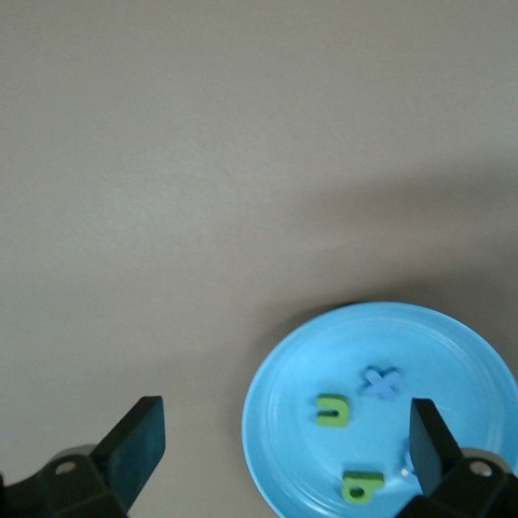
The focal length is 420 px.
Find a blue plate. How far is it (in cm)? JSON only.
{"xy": [376, 355], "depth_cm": 30.9}
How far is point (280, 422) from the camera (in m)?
0.32
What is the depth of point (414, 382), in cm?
31.0
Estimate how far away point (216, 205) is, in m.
0.30
